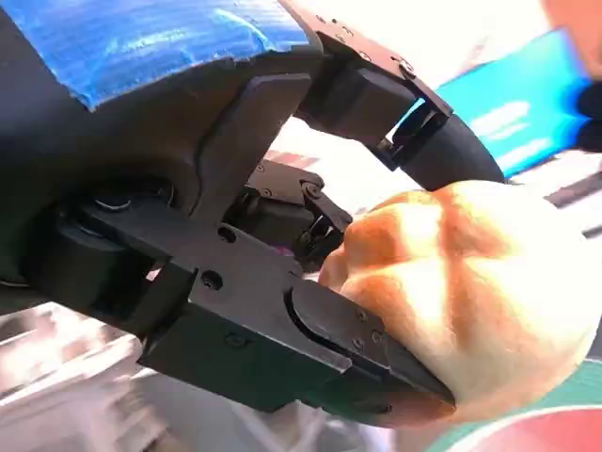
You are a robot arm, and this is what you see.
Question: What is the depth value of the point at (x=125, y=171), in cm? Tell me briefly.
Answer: The range from the camera to the point at (x=125, y=171) is 6.1 centimetres.

